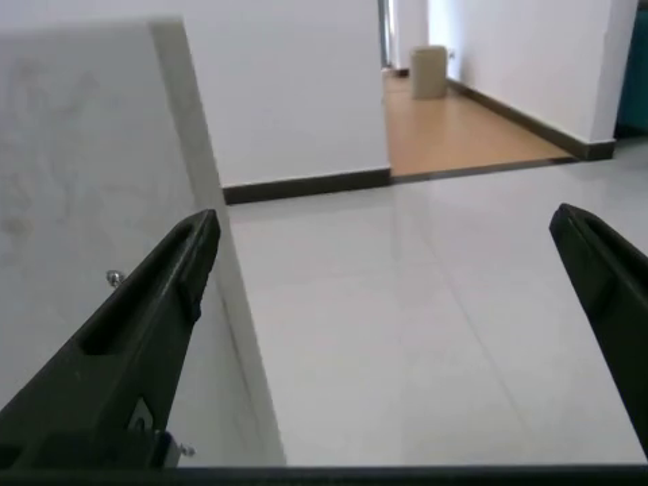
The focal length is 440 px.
What's the distance from my viewpoint to point (334, 158), in meters? Answer: approximately 1.80m
Point (637, 274) and point (57, 424): which one is nearer to the camera? Answer: point (57, 424)
Can you tell how far point (577, 72) is from the camera, in meters? Answer: approximately 2.02m
Given 7m, is point (443, 84) nearer the camera than that? Answer: yes
camera to point (505, 104) longer than camera to point (643, 23)? Answer: yes
What distance separates point (637, 274) from point (334, 158), in meters? Answer: approximately 1.74m
